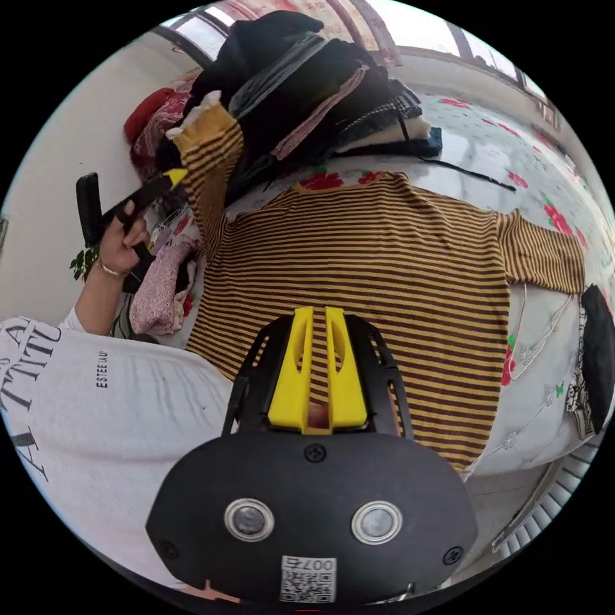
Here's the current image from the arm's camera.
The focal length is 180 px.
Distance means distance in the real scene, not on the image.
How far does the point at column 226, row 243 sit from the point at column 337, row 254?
34.6 centimetres
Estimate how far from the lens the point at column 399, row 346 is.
24.5 centimetres
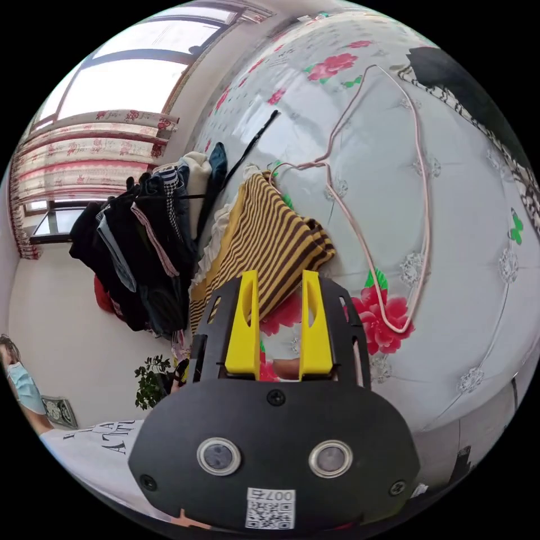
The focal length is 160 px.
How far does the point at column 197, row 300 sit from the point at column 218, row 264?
24.9 centimetres
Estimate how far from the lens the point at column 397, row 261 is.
12.9 centimetres
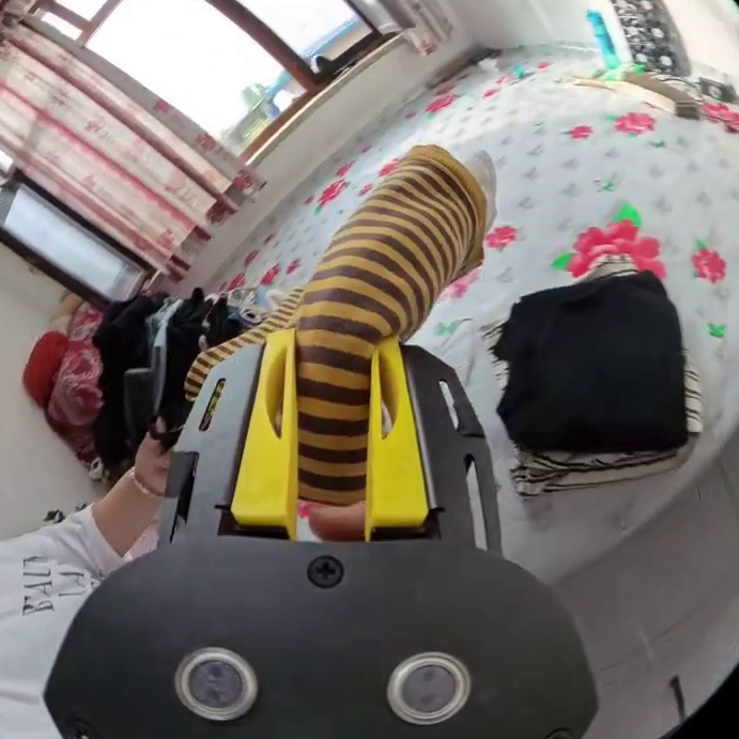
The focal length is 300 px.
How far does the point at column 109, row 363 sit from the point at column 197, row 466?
72.7 centimetres
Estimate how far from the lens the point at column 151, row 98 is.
77.5 centimetres
